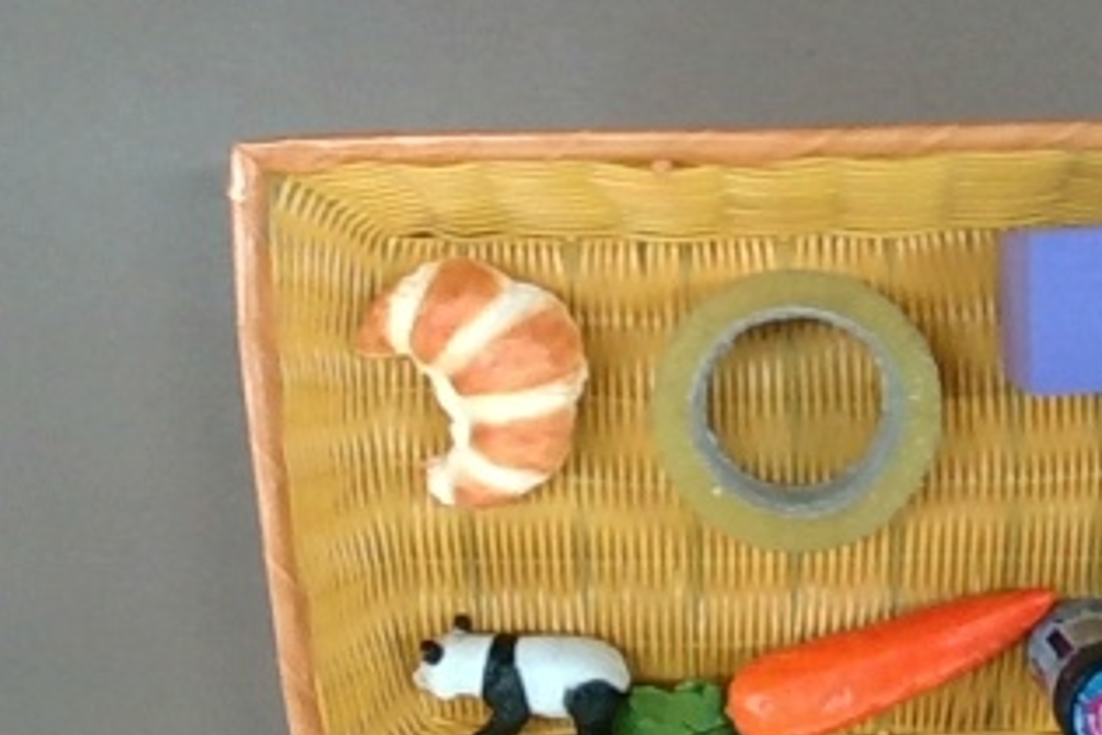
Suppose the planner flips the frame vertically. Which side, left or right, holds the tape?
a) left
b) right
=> b
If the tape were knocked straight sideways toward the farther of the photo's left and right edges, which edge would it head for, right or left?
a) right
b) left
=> b
